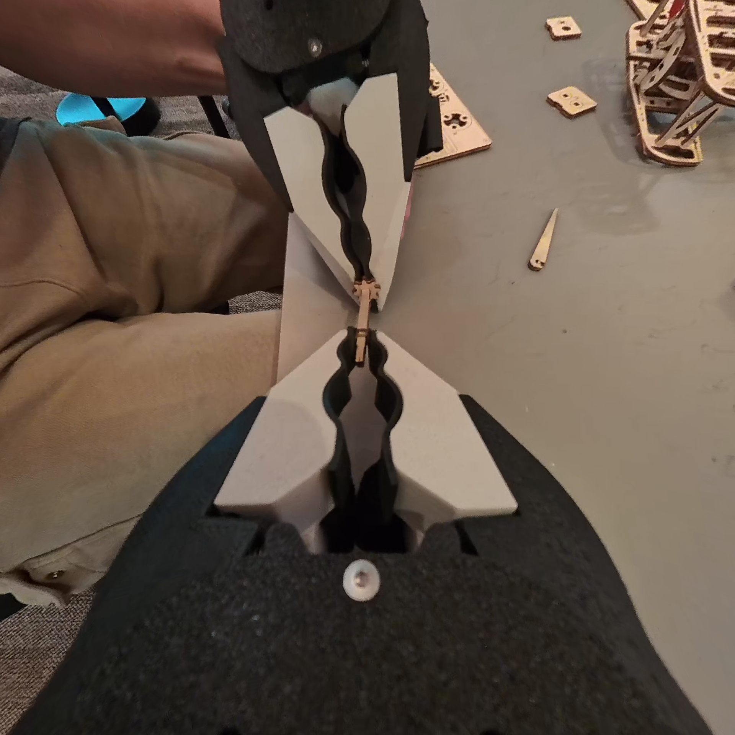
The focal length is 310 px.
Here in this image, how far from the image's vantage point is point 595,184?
212mm

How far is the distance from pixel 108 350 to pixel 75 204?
0.166m

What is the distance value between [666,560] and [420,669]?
0.155 metres

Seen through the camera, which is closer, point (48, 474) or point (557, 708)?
point (557, 708)

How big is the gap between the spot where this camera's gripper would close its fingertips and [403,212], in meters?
0.065

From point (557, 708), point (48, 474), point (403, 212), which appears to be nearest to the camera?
point (557, 708)

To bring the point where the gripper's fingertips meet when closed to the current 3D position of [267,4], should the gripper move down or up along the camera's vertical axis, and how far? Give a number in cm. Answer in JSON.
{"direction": "up", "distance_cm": 13.3}

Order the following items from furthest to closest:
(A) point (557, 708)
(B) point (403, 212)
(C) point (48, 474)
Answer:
1. (C) point (48, 474)
2. (B) point (403, 212)
3. (A) point (557, 708)

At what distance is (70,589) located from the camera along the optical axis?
0.259m

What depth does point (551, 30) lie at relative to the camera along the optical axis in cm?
28.1

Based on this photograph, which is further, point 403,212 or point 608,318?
point 608,318

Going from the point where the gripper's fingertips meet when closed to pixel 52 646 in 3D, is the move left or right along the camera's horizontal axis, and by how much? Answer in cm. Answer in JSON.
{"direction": "left", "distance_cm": 67.6}

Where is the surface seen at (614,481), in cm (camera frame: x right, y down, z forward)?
(11.5, 5.3, 14.3)

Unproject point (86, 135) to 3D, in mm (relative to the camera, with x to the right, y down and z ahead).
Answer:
(-267, -220, 293)

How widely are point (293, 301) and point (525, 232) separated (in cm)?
15.6

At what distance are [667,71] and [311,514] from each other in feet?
1.097

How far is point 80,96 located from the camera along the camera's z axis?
123.5 centimetres

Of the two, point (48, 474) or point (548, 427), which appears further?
point (48, 474)

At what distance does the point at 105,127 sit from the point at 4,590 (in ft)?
1.530

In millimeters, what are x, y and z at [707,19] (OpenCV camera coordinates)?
(202, -207, 183)

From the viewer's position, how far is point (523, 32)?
28.7cm

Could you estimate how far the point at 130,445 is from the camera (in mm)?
214

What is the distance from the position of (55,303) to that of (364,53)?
27.9 cm

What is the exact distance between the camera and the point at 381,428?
6.19 inches

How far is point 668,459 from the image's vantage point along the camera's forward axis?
0.476ft

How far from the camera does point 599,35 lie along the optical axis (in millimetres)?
278

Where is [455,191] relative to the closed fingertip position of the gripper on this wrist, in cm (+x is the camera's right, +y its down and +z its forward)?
(6.3, -10.9, 6.5)
